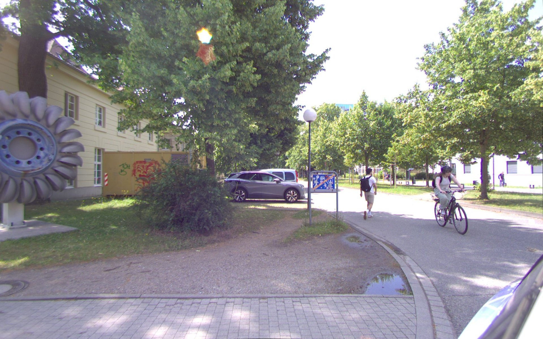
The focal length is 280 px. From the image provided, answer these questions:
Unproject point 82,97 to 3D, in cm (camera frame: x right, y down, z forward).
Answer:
(-1271, -453, 1920)

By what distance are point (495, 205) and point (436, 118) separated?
4.40 metres

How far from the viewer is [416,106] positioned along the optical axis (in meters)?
15.0

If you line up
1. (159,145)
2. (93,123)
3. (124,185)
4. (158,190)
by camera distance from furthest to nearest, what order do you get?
(93,123) > (124,185) > (158,190) > (159,145)

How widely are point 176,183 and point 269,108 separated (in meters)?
3.03

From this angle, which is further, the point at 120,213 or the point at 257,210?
the point at 257,210

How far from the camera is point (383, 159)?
2809cm

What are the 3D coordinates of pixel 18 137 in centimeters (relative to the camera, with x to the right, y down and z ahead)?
(-581, -64, 654)

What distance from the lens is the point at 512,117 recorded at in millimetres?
11301

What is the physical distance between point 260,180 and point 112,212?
23.6 feet

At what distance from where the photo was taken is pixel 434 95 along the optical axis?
12842 mm

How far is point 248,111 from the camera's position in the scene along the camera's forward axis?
777cm

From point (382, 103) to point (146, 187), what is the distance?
77.1 ft

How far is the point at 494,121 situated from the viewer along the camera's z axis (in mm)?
12871

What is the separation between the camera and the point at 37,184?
6669mm

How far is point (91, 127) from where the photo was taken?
20.2 meters

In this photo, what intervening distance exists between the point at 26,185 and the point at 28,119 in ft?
4.83

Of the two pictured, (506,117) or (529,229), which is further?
(506,117)

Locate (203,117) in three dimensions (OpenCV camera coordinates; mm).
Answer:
(-1472, -1083, 6406)

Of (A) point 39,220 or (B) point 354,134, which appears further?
(B) point 354,134

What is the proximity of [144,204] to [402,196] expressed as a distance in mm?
15039

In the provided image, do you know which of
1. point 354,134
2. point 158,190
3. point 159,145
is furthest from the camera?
point 354,134

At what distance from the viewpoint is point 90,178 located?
20196mm
